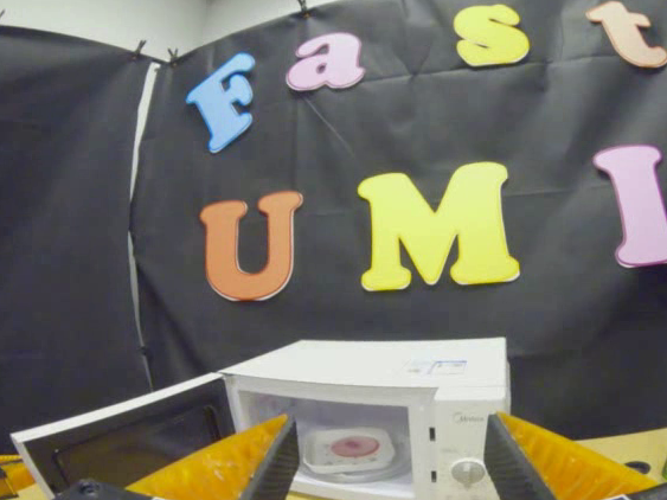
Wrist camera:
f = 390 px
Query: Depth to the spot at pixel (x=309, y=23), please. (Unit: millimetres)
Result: It's about 862 mm away.
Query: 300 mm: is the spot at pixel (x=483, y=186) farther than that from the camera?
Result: yes
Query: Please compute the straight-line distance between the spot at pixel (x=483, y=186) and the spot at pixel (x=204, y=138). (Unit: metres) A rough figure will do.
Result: My estimate is 0.73 m.
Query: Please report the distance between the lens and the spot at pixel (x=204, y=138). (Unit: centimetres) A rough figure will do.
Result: The depth is 95 cm.
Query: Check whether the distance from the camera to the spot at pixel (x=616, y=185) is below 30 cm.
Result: no
